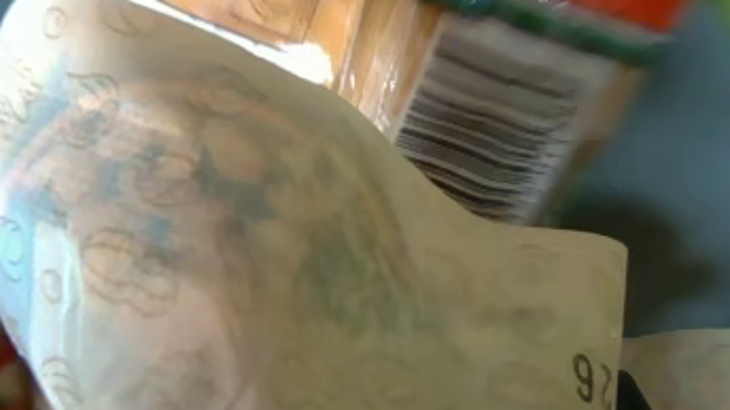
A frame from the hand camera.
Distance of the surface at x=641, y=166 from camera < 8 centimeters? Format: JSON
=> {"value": false}
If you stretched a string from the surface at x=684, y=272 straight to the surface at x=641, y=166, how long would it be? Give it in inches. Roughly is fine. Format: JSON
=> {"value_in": 1}
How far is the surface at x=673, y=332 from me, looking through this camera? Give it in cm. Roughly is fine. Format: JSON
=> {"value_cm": 14}
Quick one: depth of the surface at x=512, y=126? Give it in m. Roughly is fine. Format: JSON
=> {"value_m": 0.10}
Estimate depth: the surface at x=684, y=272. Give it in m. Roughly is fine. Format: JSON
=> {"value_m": 0.14}
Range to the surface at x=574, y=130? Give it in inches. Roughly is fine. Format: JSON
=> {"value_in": 4}
